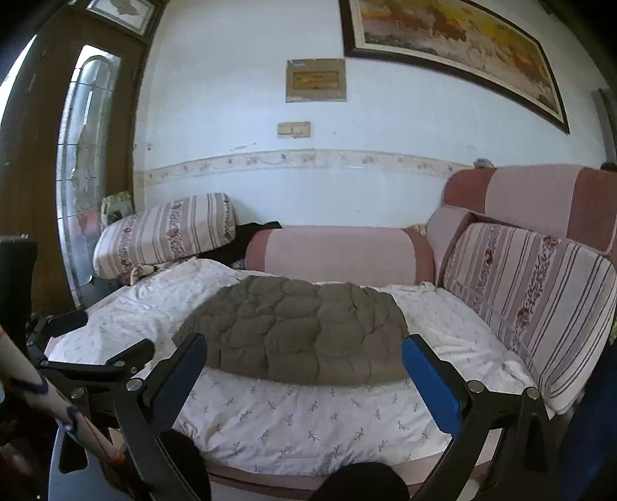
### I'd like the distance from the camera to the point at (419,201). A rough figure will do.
The camera is 1.12 meters from the point at (419,201).

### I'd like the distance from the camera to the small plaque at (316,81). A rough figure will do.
The camera is 1.00 meters from the small plaque at (316,81).

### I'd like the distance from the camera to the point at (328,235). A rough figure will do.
The camera is 1.02 meters from the point at (328,235).

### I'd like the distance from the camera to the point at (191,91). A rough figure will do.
The camera is 1.06 meters from the point at (191,91).

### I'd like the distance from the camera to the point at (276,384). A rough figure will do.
The camera is 0.43 meters from the point at (276,384).

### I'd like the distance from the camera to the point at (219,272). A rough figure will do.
The camera is 0.98 meters from the point at (219,272).

